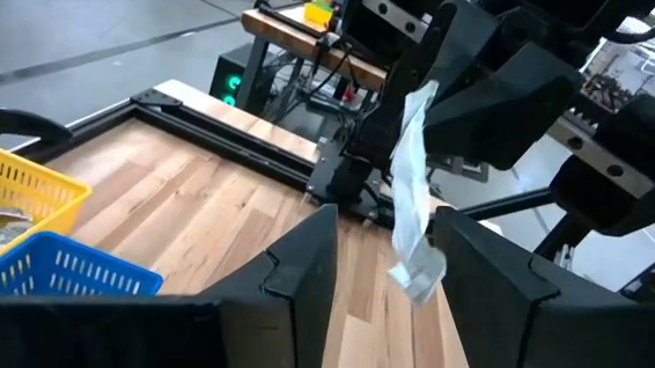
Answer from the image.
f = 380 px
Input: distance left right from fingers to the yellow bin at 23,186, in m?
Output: left 0.346
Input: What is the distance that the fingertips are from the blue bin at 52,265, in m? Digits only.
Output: 0.355
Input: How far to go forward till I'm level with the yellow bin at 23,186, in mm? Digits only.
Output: 247
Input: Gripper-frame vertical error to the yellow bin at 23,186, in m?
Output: down 0.096
